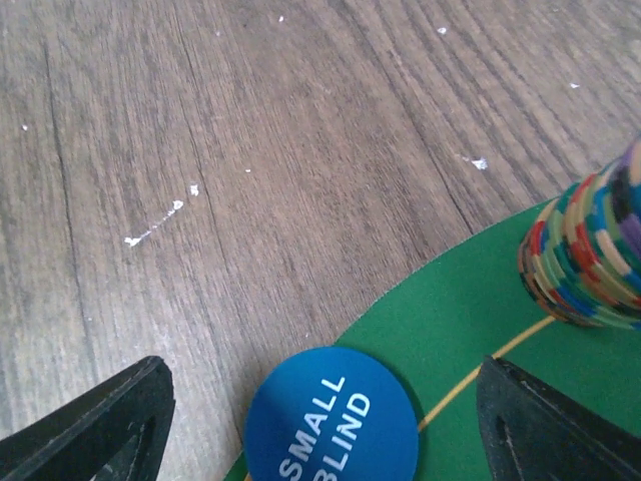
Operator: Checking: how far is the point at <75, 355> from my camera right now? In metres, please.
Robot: That's 0.129 m.
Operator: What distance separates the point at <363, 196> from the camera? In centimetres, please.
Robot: Roughly 14.6 cm.
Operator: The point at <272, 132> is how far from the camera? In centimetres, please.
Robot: It's roughly 15.7 cm from the lens.
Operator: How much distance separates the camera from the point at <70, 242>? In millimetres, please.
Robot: 143 mm from the camera.
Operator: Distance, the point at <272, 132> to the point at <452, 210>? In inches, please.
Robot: Looks like 3.0 in.
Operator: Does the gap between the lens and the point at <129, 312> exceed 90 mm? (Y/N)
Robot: Y
